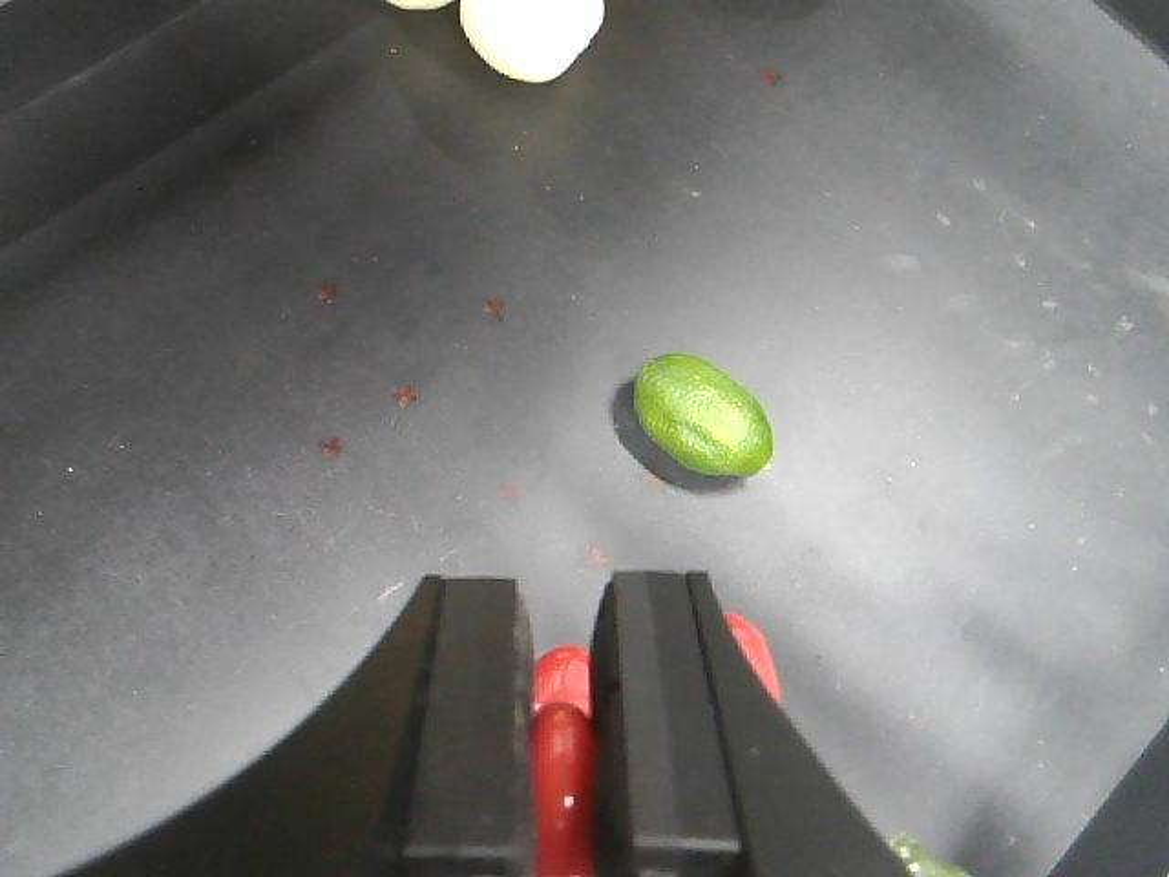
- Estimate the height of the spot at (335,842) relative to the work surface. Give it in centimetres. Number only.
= 40.5
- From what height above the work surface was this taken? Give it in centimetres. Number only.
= 47.8
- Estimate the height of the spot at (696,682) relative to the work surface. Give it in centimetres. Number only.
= 38.4
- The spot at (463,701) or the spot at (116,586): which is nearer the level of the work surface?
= spot at (116,586)
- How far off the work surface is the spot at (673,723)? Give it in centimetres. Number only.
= 38.9
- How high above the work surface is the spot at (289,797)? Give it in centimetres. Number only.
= 39.9
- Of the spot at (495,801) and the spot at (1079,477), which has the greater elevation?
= spot at (495,801)
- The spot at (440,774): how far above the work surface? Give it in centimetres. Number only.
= 39.5
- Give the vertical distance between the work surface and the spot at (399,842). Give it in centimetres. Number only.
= 40.1
